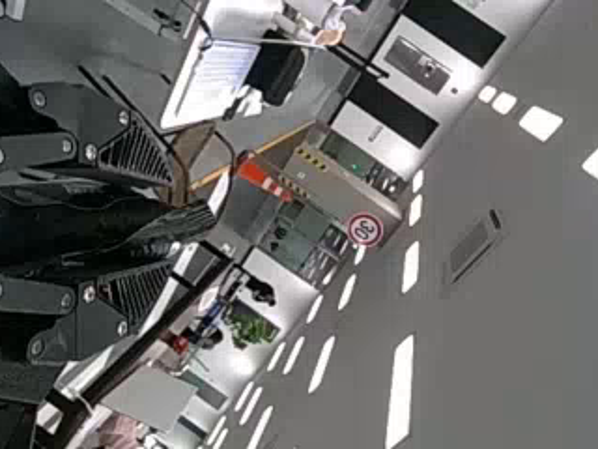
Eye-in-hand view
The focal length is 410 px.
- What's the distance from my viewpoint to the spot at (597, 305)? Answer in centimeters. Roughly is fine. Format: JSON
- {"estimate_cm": 213}
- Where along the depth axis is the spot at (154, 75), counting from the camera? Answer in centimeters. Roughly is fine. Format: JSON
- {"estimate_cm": 226}
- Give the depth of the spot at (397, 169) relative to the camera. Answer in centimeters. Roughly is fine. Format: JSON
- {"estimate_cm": 935}
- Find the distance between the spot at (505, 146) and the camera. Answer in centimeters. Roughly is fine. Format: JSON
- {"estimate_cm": 502}
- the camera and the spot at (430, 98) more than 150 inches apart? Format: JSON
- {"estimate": true}
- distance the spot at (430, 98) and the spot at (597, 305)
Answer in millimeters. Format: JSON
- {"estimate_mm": 7487}
